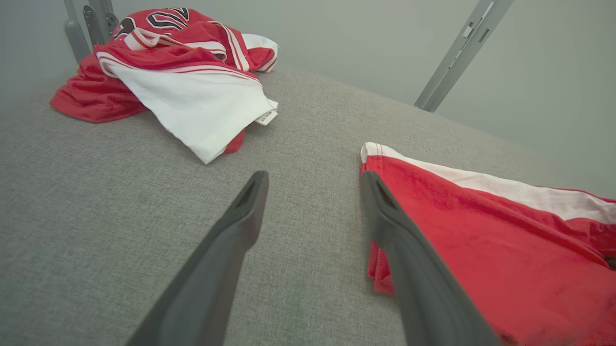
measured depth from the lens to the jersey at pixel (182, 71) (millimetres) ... 232
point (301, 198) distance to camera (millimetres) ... 206
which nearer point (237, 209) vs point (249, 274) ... point (237, 209)
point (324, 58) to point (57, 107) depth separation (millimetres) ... 482
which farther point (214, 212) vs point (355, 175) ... point (355, 175)
